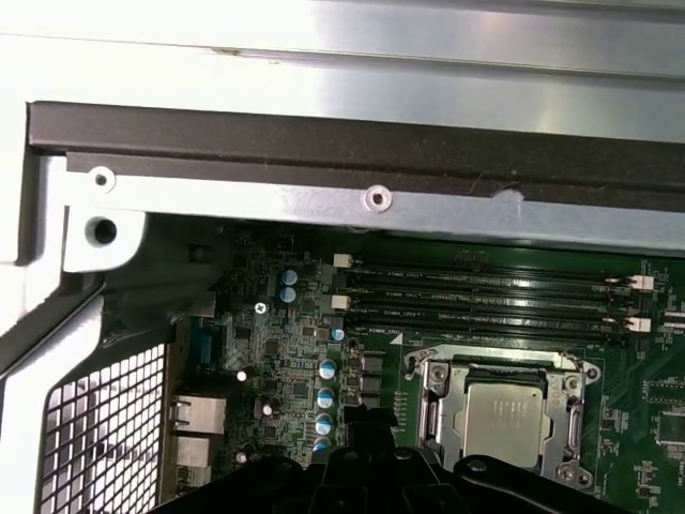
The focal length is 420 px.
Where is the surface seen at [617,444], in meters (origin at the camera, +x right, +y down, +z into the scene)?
(0.145, 0.096, 0.221)

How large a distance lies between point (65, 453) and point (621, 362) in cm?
24.9

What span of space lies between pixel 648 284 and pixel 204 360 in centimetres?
22.3

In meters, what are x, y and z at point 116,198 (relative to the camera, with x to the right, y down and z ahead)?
(-0.041, -0.012, 0.076)

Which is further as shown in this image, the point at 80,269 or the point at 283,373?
the point at 283,373

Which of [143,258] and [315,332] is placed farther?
[315,332]

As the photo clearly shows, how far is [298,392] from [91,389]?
0.109 metres

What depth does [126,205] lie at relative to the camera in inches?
3.01

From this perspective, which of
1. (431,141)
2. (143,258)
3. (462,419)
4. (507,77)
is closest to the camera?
(431,141)

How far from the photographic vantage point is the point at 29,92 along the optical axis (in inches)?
2.97

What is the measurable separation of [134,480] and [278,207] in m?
0.151

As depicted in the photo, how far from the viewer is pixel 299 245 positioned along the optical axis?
0.736 feet

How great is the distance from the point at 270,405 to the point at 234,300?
5.7 centimetres

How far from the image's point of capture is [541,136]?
2.87 inches

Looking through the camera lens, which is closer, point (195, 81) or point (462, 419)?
point (462, 419)

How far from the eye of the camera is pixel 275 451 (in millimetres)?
224

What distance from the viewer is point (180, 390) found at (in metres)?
0.200

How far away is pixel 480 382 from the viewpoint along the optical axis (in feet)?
0.704

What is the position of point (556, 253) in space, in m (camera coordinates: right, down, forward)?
(0.112, -0.005, 0.220)

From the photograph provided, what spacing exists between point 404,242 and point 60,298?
16.6 centimetres

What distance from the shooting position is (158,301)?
0.131 m

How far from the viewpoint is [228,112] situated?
7.4 cm

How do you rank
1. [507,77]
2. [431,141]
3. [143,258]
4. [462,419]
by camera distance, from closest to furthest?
[431,141] < [143,258] < [462,419] < [507,77]
